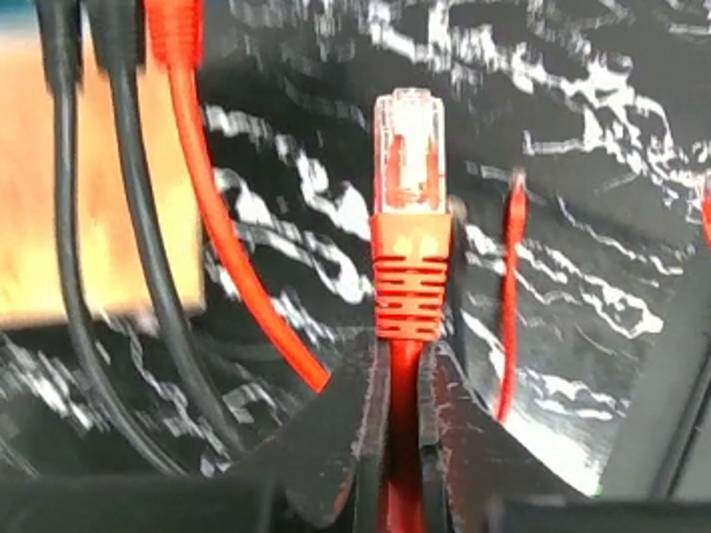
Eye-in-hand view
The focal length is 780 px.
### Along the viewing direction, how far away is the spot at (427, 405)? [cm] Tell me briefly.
About 10.8 cm from the camera.

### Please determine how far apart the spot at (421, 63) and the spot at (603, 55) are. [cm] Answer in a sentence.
I get 12.2 cm.

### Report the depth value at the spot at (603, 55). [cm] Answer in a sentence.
I'd estimate 50.7 cm.

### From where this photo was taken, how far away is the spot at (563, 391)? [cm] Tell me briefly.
Looks like 45.5 cm.

